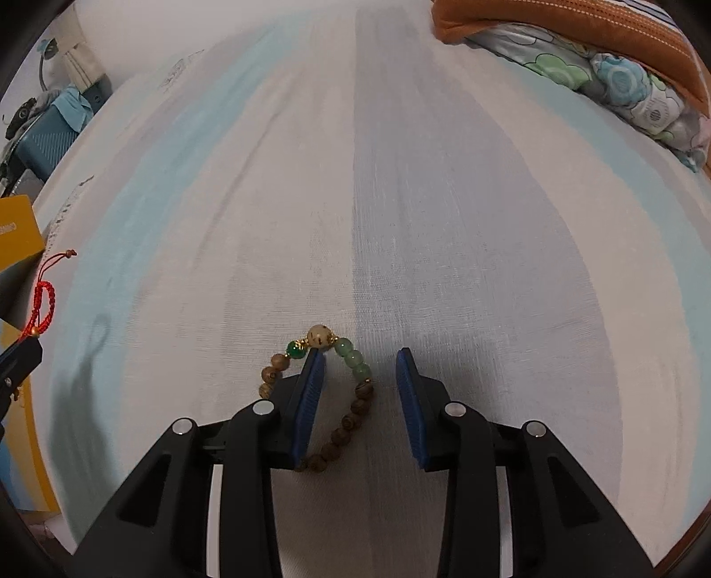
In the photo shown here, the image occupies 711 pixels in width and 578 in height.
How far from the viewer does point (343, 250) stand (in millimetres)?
145

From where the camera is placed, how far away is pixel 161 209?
18.2cm

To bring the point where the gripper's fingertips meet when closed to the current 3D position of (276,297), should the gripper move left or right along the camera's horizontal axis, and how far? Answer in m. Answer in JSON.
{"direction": "left", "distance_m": 0.045}

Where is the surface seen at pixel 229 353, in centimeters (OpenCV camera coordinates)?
(-6.6, 3.1, 12.2)

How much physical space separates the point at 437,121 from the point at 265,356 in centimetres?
23.7

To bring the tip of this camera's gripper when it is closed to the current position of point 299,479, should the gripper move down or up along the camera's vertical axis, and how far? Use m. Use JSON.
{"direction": "down", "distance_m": 0.045}

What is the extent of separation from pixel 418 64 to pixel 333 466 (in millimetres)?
481

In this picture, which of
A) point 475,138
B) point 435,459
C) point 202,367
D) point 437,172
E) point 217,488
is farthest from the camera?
point 475,138

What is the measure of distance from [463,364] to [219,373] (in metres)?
0.12

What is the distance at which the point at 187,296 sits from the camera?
13.8 centimetres

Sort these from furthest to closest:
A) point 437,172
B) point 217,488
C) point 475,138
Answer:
point 475,138, point 437,172, point 217,488

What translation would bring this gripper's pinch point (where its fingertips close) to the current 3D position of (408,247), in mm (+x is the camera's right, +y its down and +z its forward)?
(23, -59, 16)

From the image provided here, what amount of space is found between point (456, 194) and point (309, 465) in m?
0.17

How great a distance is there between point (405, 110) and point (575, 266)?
20.5 cm

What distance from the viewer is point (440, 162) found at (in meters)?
0.18

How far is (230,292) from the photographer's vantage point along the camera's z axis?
13.8 centimetres

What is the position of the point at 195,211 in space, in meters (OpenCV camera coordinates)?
(-0.126, -0.059, 0.173)

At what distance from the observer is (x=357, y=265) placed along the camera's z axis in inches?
5.53

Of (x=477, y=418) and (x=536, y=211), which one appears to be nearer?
(x=477, y=418)

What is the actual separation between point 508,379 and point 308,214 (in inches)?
5.61

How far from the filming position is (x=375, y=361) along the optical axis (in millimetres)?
118

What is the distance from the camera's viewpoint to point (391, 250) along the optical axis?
14.4cm

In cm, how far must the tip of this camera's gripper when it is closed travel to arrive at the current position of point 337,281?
4.3

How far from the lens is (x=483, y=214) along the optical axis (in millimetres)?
155

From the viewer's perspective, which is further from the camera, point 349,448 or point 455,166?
point 455,166

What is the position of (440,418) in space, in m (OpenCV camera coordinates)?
(0.023, 0.038, 0.073)

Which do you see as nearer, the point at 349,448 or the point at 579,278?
the point at 349,448
